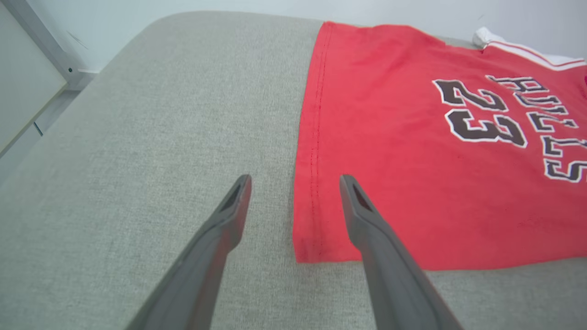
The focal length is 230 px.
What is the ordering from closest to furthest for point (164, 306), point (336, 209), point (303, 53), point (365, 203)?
point (164, 306)
point (365, 203)
point (336, 209)
point (303, 53)

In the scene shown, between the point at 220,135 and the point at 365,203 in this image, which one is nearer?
the point at 365,203

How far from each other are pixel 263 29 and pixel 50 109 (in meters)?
0.731

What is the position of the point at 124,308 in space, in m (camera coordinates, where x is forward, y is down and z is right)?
(0.136, 0.094, -0.105)

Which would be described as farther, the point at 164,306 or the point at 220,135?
the point at 220,135

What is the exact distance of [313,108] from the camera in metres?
0.214

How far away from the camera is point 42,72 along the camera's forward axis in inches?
22.16

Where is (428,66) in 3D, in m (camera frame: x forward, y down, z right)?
(0.259, -0.108, 0.160)

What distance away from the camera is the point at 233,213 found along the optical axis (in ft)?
0.280

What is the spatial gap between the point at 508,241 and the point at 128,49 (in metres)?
0.452

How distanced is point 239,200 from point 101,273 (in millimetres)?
130

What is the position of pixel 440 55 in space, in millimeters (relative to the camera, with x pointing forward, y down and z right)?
(275, -130, 186)

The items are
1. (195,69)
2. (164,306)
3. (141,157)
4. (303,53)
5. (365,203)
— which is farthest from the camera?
(303,53)

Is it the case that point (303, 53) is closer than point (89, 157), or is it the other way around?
point (89, 157)

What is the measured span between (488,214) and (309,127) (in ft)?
0.515

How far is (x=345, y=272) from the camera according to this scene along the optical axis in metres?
0.148

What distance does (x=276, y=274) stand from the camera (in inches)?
5.78

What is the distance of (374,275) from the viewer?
0.068 meters

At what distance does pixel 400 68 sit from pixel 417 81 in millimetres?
25

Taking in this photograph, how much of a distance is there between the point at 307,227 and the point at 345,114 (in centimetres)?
11.2

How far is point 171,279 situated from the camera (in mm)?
60

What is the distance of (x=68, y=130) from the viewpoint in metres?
0.205

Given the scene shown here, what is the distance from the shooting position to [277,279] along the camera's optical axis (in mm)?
146
